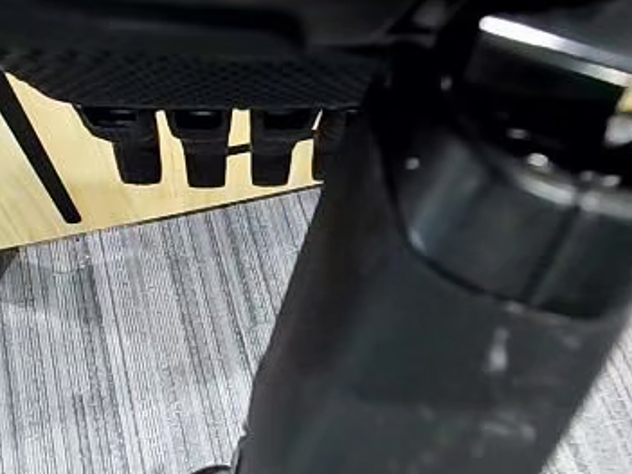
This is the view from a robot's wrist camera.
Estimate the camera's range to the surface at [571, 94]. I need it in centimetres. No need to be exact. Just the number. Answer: 6
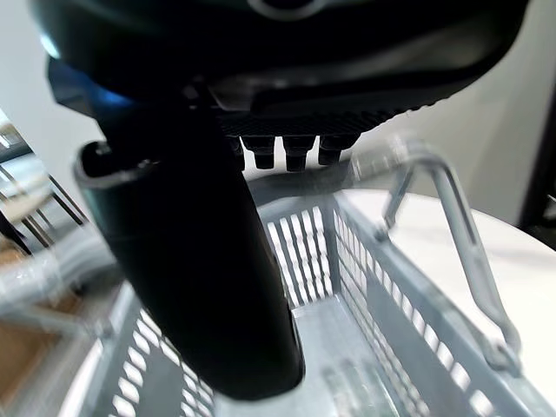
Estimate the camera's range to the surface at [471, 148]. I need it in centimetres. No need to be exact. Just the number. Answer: 68
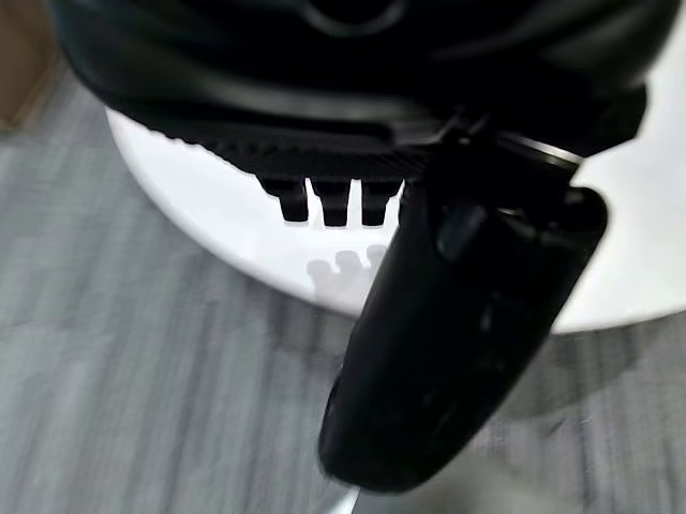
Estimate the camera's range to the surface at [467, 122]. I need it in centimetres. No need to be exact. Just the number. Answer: 5
